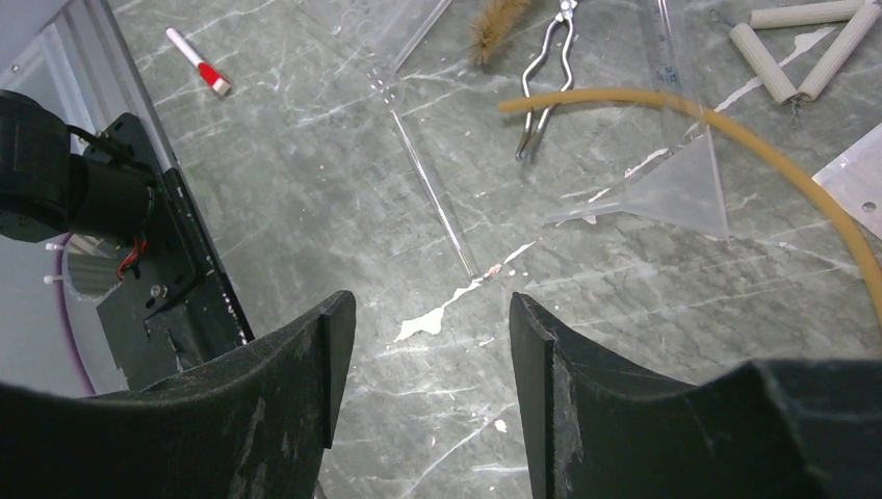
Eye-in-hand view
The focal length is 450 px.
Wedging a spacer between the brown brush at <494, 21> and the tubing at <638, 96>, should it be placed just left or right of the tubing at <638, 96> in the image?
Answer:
left
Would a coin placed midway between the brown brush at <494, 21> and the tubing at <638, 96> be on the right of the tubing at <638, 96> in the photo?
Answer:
no
